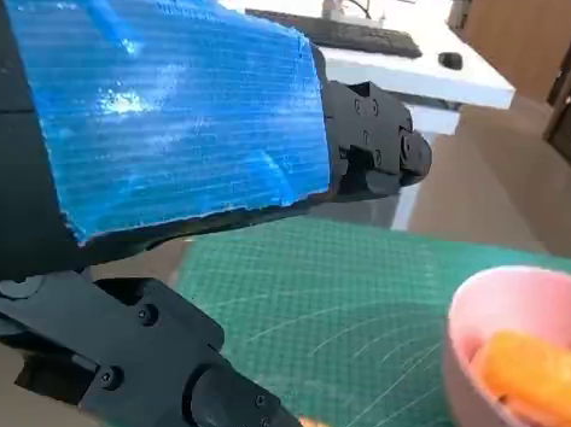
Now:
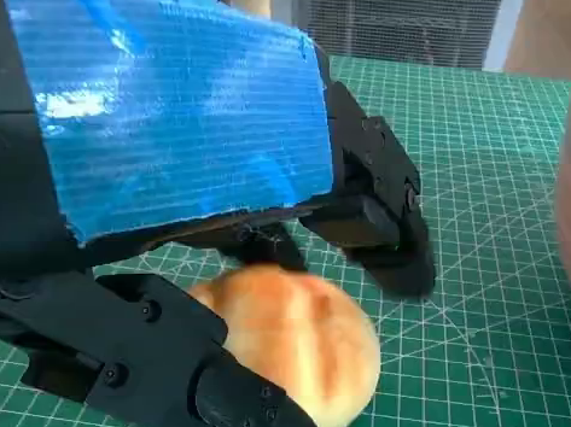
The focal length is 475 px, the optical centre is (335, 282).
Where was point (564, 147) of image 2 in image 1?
[443, 344]
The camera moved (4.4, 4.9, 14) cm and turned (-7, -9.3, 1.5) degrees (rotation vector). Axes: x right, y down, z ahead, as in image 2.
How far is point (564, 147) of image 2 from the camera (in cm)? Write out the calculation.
Match in image 1: (443, 344)
Lens distortion: small
Without the rotation = (443, 344) rotated by (7, 9.3, -1.5) degrees = (528, 283)
Parallax in y = 283 - 147 = 136 px
Pixels from centre = 283 - 282 = 1 px
Depth = (focal length * move down - pixels from centre * move ahead) / parallax = (475 * 4.9 - 1 * 14) / 136 = (2327.5 - 14) / 136 = 2313.5 / 136 = 17.0 cm
